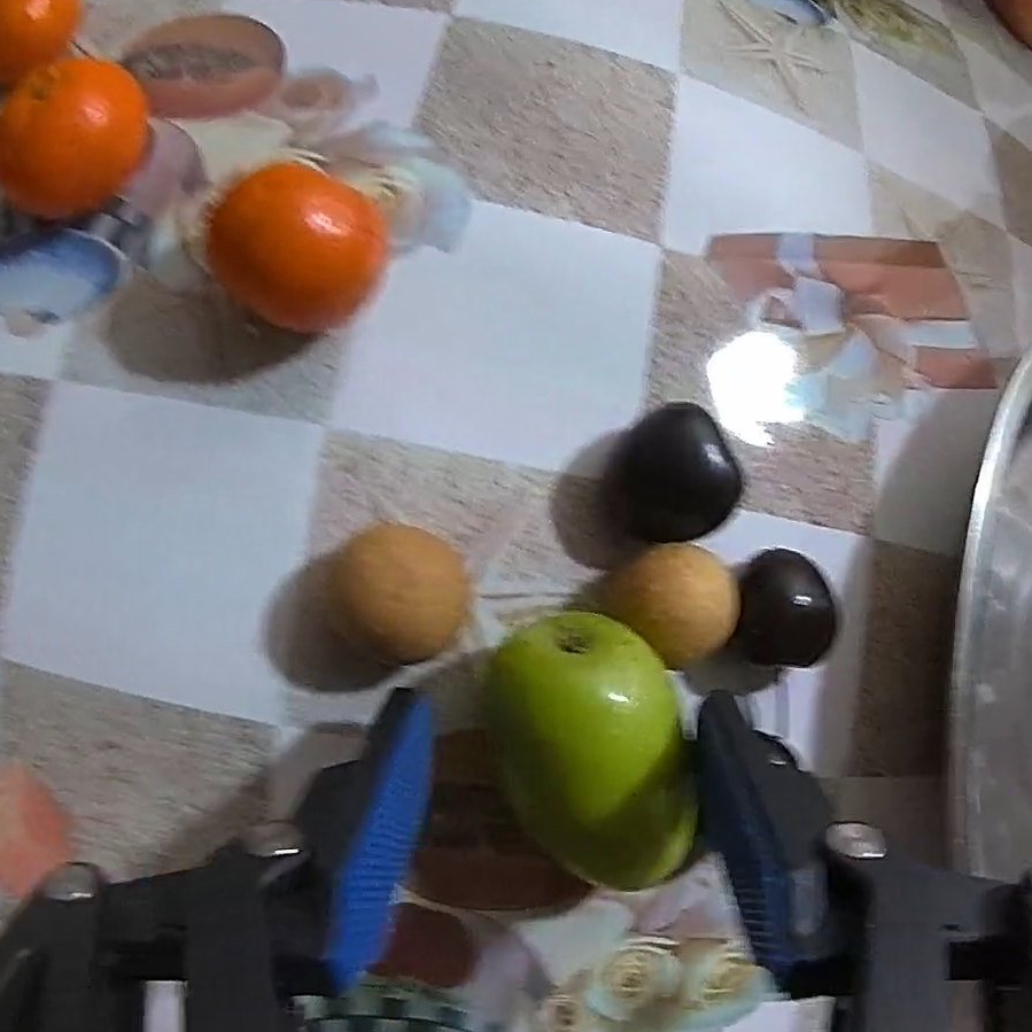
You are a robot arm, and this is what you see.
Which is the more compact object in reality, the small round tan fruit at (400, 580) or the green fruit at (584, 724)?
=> The small round tan fruit.
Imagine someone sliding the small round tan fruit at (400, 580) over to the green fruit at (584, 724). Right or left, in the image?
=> Right.
